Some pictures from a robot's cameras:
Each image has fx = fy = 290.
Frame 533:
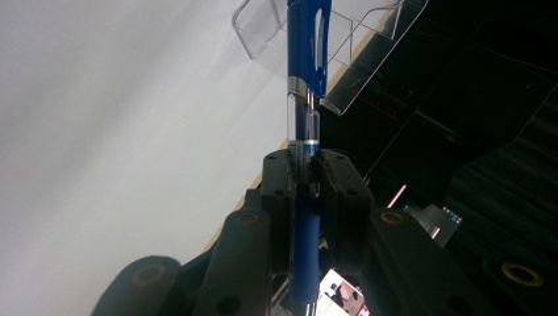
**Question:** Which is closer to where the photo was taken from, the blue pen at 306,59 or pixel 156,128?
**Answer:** blue pen at 306,59

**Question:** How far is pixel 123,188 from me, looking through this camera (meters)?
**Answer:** 0.232

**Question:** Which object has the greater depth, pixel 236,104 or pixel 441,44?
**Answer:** pixel 441,44

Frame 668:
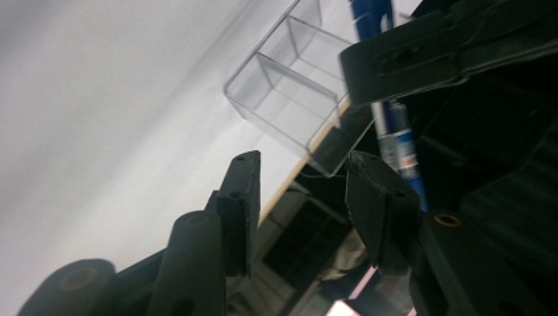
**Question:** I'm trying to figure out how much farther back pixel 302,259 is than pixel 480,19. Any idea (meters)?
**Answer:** 1.388

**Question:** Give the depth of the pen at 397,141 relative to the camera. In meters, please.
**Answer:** 0.116

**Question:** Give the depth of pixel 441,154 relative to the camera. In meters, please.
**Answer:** 1.489

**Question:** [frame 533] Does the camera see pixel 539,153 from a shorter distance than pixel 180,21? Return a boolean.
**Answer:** false

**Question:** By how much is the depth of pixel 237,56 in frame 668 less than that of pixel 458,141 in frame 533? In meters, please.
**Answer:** 1.420

